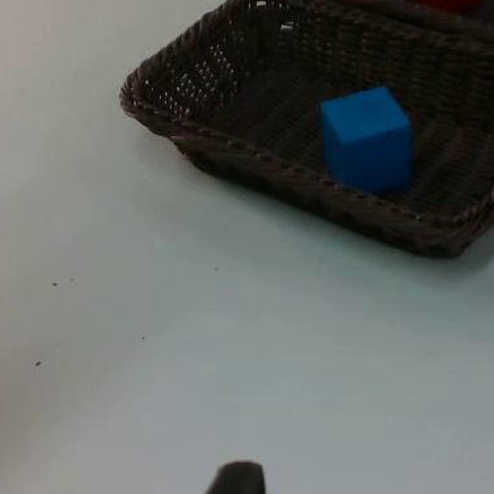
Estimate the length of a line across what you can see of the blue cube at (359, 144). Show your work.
Real size ≈ 6.3 cm
Endpoints: (325, 153), (412, 131)
Size in pixels = √((412 - 325)² + (153 - 131)²) = 90 px
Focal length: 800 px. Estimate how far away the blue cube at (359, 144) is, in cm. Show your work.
Depth = focal length · real size / size in pixels = 800 · 6.3 / 90 = 56.0 cm
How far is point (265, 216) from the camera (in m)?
0.574
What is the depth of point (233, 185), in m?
0.598
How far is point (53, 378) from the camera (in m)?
0.487
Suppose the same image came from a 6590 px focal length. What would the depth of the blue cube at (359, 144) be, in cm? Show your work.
Depth = focal length · real size / size in pixels = 6590 · 6.3 / 90 = 461.3 cm
